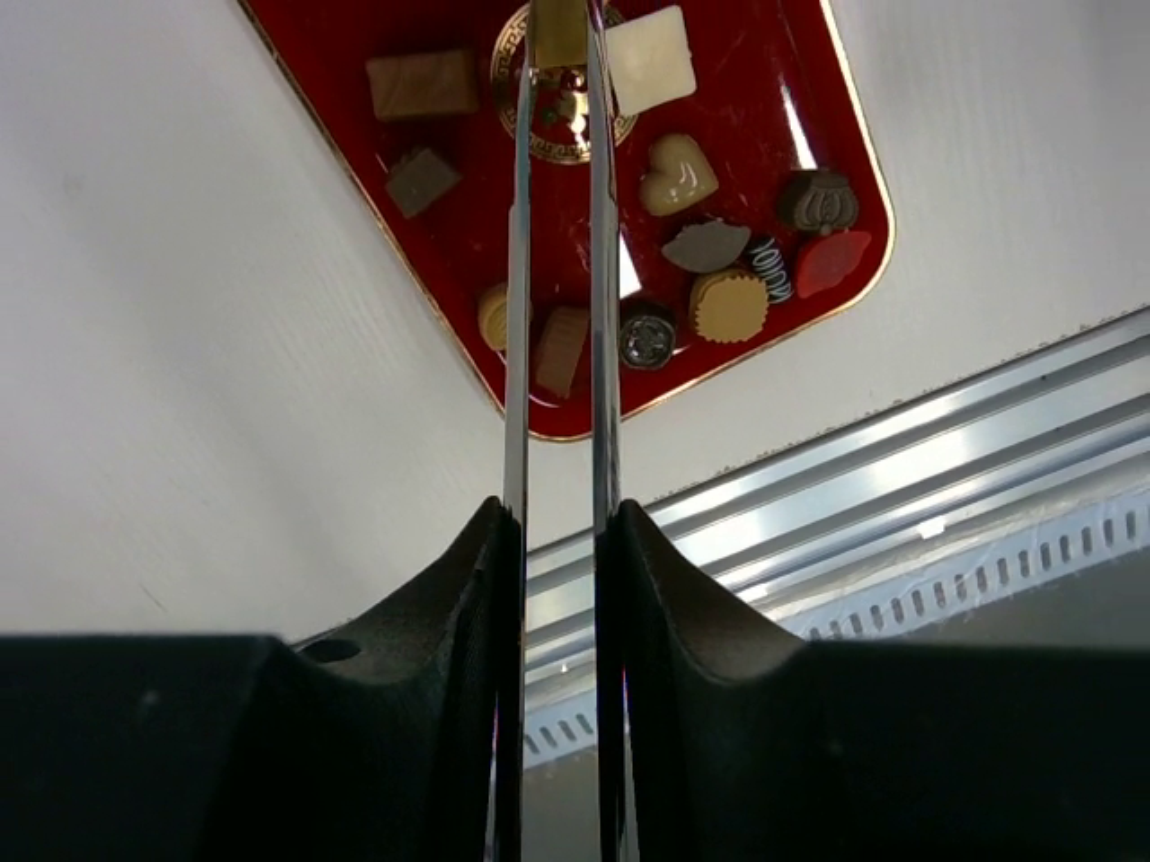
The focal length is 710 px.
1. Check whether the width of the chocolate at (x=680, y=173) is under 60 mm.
Yes.
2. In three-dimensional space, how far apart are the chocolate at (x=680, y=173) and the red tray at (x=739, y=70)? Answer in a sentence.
The vector from the chocolate at (x=680, y=173) to the red tray at (x=739, y=70) has a length of 41 mm.
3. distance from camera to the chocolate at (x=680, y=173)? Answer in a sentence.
By my estimate, the chocolate at (x=680, y=173) is 255 mm from the camera.
